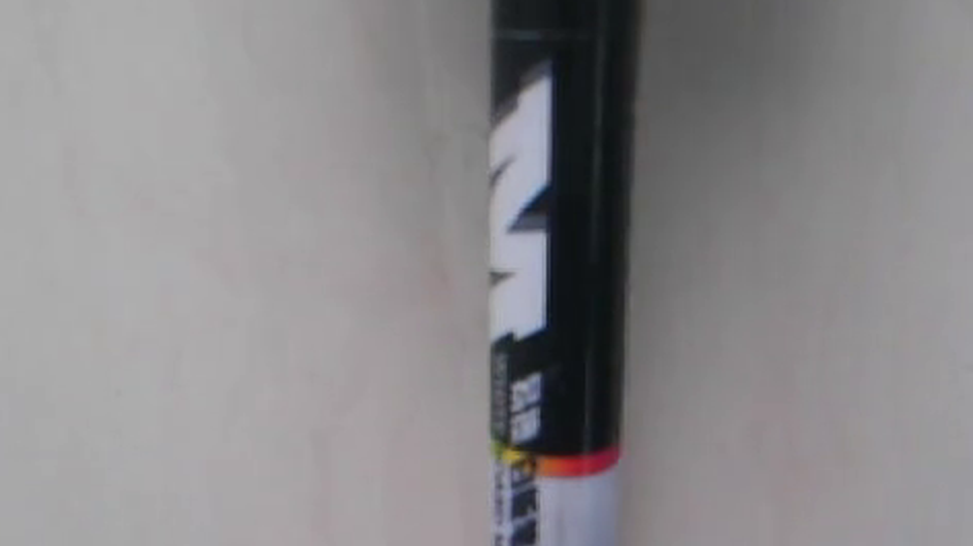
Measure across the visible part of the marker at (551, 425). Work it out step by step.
Physical span: about 1.3 cm
Opposite edges: (491, 425), (619, 426)
Span in pixels = sqrt((619 - 491)^2 + (426 - 425)^2) = 128 px
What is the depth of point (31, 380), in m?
0.129
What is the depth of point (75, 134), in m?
0.121
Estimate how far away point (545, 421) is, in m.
0.098
